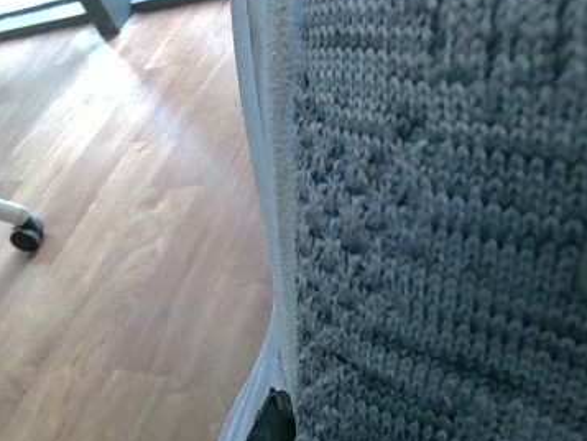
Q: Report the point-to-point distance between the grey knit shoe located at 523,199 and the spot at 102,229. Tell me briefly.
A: approx 1104 millimeters
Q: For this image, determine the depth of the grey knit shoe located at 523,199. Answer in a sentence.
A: The grey knit shoe located at 523,199 sits about 61 millimeters away.
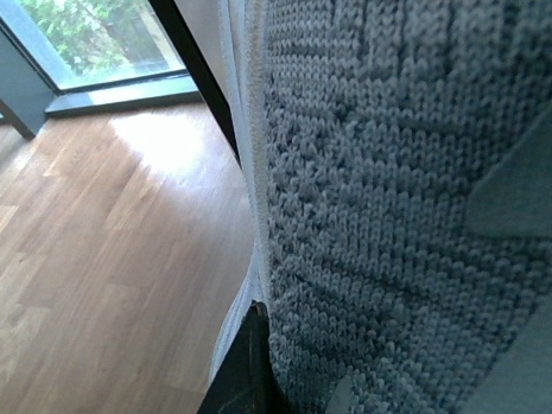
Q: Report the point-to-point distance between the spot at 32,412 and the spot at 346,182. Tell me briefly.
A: approx 927 millimeters
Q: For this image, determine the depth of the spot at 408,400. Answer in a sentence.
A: The spot at 408,400 sits about 63 millimeters away.
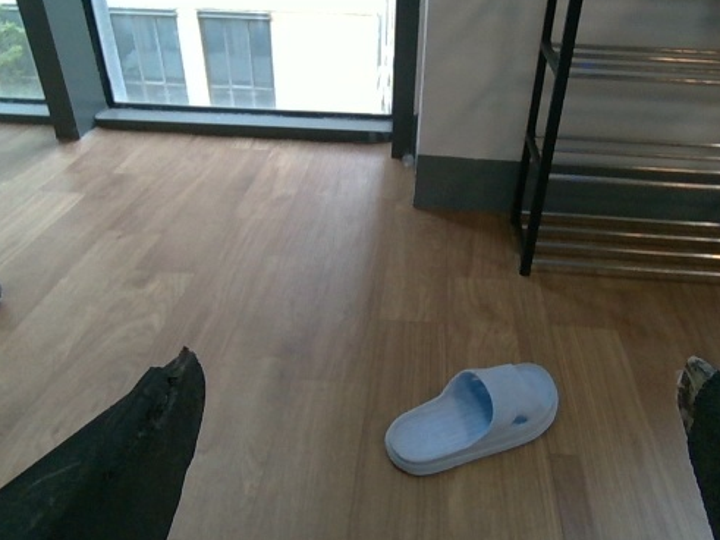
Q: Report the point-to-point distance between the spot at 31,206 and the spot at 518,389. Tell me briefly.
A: approx 1057 millimeters
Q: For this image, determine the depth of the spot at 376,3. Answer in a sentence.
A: The spot at 376,3 sits about 1649 millimeters away.
